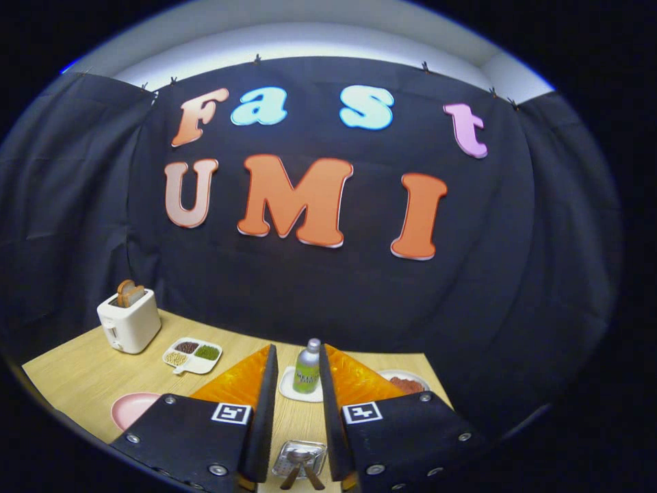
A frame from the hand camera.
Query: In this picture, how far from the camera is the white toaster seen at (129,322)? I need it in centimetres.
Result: 38.9 cm
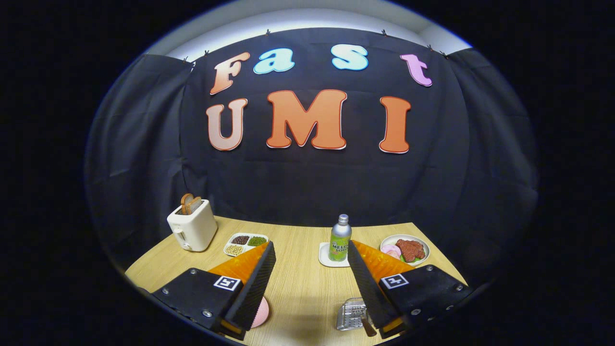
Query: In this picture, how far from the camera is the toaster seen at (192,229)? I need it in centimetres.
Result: 40.4 cm
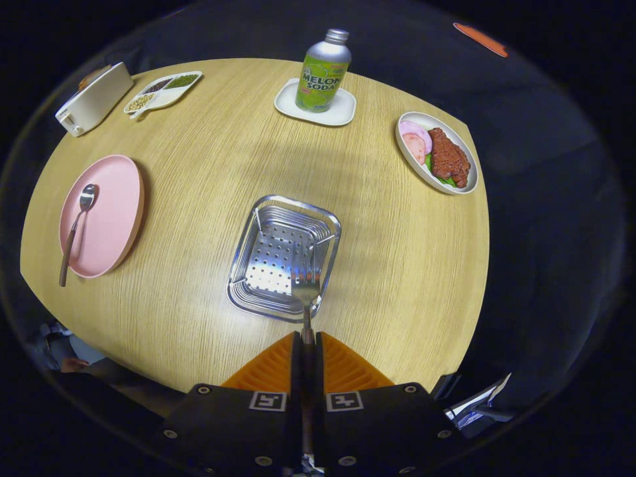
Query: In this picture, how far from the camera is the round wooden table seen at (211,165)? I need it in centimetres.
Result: 26.5 cm
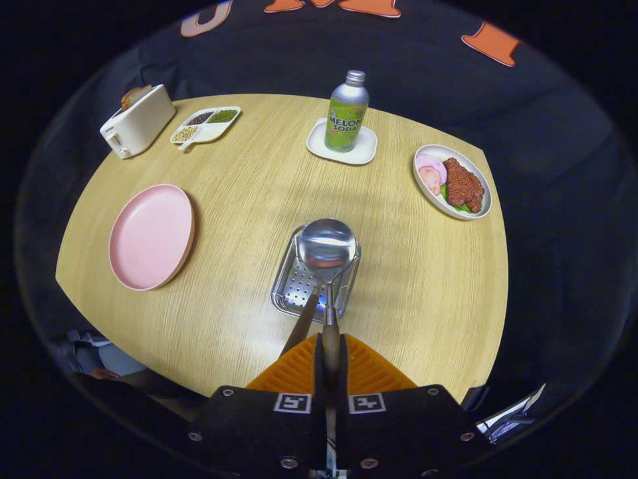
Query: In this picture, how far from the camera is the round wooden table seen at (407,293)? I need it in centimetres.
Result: 30.2 cm
